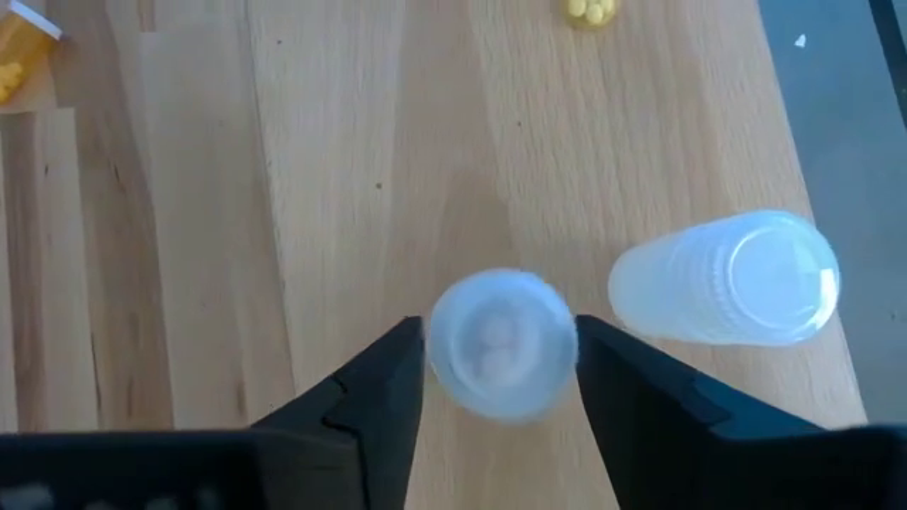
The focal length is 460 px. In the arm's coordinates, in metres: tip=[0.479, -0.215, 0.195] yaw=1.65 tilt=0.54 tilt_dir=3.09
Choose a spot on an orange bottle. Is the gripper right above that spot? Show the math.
Orange bottle: pixel (20, 50)
Where the gripper would land: (506, 334)
Error right in the picture ≈ -0.276 m
Error up in the picture ≈ 0.175 m
Picture right, in the arm's axes = (cos(yaw), sin(yaw)) = (cos(1.65), sin(1.65)) = (-0.079, 0.997)
Picture up, in the arm's axes = (-sin(yaw), cos(yaw)) = (-0.997, -0.079)
Move = error right × picture right + error up × picture up = -0.276 × (-0.079, 0.997) + 0.175 × (-0.997, -0.079) = (-0.153, -0.289) m
Target = tip + move = (0.479, -0.215) + (-0.153, -0.289) = (0.326, -0.504) m
Length of the move = √((-0.153)² + (-0.289)²) = 0.327 m
Lined up (within 0.02 m)? 0.327 ≥ 0.02, so no
